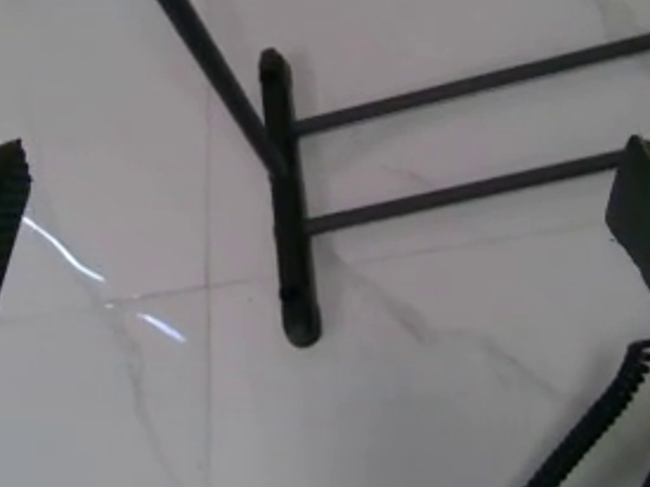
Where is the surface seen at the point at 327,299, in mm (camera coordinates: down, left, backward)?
(62, 0, -879)

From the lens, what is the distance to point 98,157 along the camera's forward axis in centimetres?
103.4

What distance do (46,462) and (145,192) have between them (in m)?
0.350

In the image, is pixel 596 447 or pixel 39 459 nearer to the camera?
pixel 596 447

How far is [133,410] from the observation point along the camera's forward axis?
880mm

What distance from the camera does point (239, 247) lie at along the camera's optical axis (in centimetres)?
92.9

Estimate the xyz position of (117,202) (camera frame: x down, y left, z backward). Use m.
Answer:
(-0.055, 0.277, -0.999)

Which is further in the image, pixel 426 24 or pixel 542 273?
pixel 426 24

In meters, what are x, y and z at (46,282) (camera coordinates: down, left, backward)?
(0.051, 0.363, -0.974)

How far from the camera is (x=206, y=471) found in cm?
83.2

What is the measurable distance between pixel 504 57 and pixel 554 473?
0.487 metres

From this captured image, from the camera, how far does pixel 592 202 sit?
0.851 metres

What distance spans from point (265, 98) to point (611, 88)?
1.354 ft

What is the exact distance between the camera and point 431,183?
0.908 metres

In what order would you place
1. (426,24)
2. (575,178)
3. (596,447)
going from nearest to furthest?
(596,447)
(575,178)
(426,24)

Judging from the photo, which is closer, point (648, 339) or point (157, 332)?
point (648, 339)

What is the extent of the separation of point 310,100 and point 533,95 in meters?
0.274

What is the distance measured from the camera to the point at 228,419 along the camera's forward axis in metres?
0.848

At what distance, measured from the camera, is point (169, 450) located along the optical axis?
2.791 feet

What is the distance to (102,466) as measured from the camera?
0.861 meters

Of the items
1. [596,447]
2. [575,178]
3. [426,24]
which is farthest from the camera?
[426,24]

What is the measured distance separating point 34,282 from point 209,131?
11.93 inches

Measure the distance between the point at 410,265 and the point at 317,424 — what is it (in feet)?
0.655
